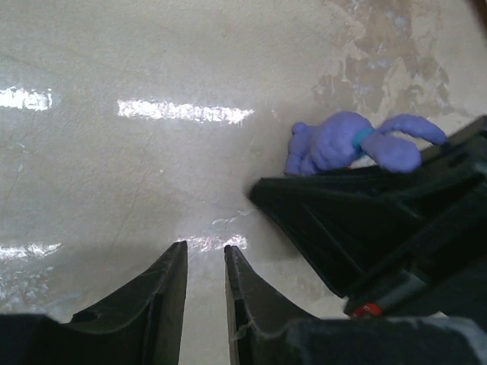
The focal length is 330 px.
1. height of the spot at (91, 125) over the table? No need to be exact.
0 centimetres
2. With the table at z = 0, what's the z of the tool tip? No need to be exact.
6 centimetres
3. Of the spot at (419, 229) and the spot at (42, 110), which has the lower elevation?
the spot at (42, 110)
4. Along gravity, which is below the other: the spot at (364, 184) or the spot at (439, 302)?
the spot at (364, 184)
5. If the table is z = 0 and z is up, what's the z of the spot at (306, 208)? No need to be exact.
4 centimetres
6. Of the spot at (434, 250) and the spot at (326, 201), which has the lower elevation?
the spot at (326, 201)
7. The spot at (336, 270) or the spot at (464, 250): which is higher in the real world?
the spot at (464, 250)
